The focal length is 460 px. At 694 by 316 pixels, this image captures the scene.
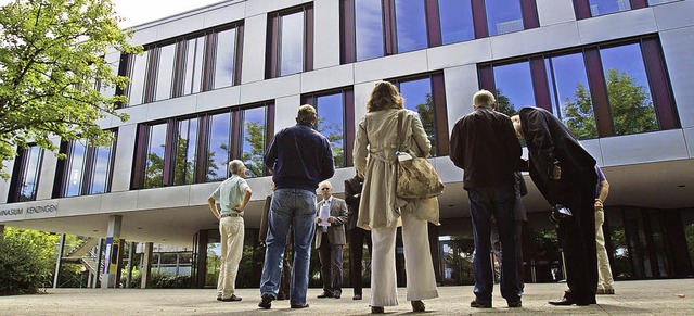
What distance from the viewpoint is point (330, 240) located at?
7500mm

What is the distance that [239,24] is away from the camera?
770 inches

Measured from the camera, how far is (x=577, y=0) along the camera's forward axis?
14.7 m

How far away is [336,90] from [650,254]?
13714mm

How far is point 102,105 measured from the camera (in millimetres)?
13648

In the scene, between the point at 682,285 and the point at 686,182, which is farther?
the point at 686,182

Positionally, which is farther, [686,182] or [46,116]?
[686,182]

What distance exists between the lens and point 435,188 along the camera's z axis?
149 inches

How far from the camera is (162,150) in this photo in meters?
19.5

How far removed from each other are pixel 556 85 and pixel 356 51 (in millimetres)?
7014

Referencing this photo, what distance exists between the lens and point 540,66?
48.0 ft

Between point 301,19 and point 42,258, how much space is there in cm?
1224

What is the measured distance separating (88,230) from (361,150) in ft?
88.0

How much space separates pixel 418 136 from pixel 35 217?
23045 mm

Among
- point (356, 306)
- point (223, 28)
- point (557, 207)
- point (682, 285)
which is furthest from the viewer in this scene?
point (223, 28)

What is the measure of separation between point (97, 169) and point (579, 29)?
65.7 ft

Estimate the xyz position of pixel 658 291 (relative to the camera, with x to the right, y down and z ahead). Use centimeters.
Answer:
(427, 183, 627)

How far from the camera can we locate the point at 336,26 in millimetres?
17531

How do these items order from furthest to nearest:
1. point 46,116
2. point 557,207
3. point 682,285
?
point 46,116 → point 682,285 → point 557,207

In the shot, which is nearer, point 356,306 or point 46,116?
point 356,306

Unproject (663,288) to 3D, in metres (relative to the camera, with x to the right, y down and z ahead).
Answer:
(5.07, 2.09, 7.35)

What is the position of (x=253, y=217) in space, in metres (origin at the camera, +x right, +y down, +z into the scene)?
(-4.20, 2.67, 20.52)

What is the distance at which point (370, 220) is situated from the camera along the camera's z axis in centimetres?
383
